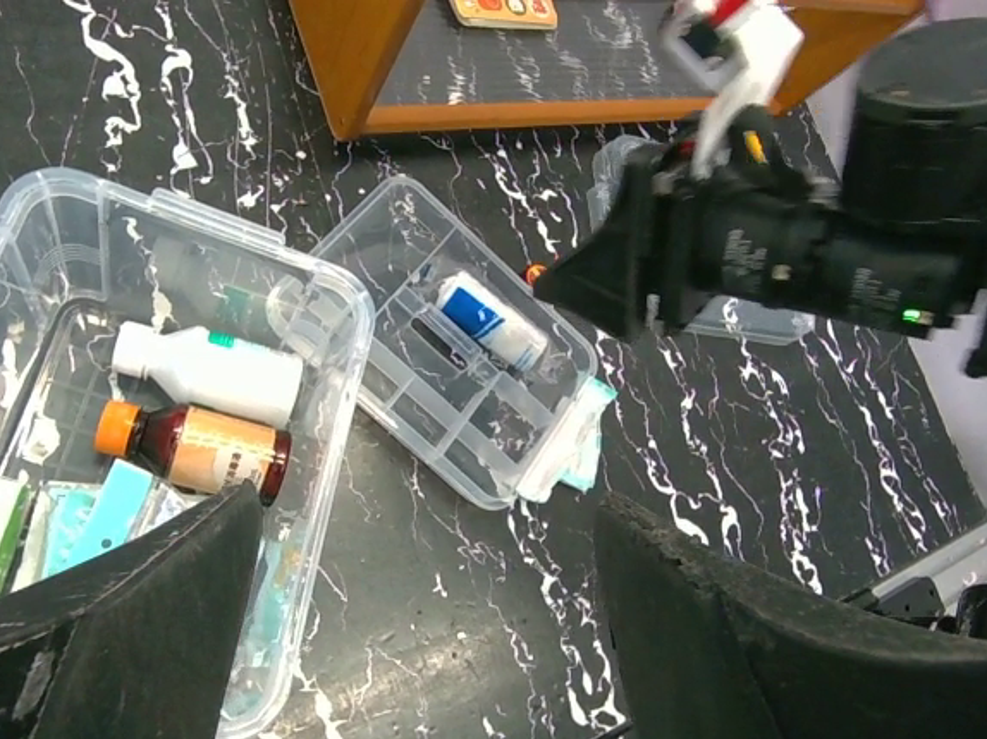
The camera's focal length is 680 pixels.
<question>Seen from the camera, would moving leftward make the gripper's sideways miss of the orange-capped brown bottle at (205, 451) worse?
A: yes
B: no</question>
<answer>B</answer>
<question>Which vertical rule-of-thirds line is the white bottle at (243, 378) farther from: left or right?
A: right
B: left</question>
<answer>A</answer>
